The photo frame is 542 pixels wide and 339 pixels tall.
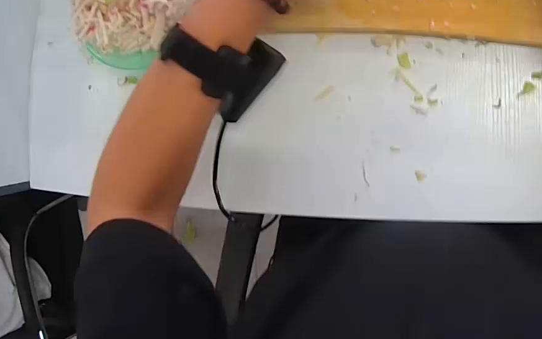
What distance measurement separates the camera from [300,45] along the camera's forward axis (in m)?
0.36

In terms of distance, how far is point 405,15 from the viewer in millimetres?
314

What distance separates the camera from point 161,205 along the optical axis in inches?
11.13

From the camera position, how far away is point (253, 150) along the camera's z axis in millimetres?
392

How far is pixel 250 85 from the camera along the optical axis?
31.4cm

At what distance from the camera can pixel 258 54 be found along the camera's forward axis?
30.2cm

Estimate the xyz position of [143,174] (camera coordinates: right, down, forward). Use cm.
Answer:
(-9.1, 0.4, 25.9)

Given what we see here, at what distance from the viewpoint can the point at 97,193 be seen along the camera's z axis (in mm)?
276

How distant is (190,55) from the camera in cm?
25.3

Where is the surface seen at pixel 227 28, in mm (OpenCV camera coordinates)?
(-33, -93, 246)

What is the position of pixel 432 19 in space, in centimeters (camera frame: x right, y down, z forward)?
(14.0, -13.8, 30.5)

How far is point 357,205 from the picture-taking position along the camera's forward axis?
36.6 cm
